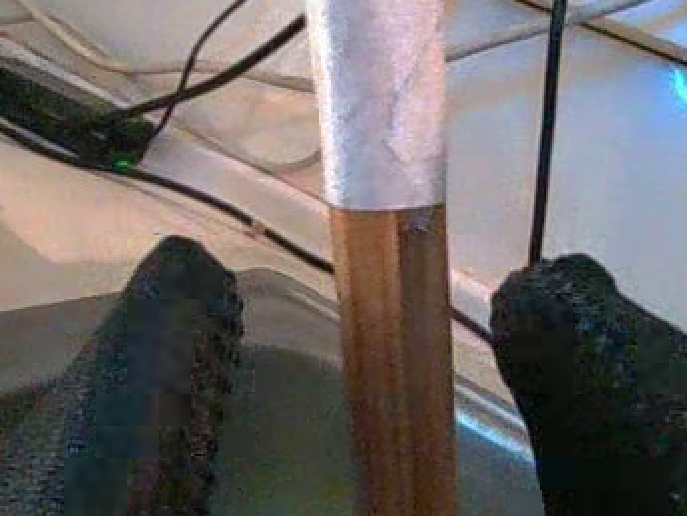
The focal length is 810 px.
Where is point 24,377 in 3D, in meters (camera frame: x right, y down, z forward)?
(-0.106, 0.039, 0.263)

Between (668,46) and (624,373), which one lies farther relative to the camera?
(668,46)

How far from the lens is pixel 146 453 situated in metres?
0.067

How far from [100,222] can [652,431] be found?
1.260ft

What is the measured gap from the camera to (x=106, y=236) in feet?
1.336

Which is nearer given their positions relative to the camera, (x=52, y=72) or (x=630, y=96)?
(x=630, y=96)

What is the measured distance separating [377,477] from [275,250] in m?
0.412

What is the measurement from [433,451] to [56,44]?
56.2 centimetres

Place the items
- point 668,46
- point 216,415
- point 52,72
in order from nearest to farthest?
point 216,415 → point 668,46 → point 52,72

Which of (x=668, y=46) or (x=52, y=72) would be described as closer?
(x=668, y=46)

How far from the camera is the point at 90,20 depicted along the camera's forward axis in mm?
571

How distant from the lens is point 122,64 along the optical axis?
54.8 centimetres

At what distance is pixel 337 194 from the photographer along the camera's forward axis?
8.0cm

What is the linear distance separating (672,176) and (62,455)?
423mm

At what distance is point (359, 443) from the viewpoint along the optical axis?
8.9 centimetres

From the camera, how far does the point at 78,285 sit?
0.341 m

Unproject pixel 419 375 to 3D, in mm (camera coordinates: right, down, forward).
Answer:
(8, 12, 84)

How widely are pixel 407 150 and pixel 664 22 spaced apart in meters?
0.383

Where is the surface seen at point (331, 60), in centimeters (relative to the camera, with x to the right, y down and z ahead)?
(-0.1, -1.9, 7.5)

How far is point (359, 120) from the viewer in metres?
0.076

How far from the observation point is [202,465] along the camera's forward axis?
78 mm

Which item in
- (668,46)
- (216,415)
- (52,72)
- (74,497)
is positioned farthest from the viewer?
(52,72)

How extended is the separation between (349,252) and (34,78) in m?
0.514
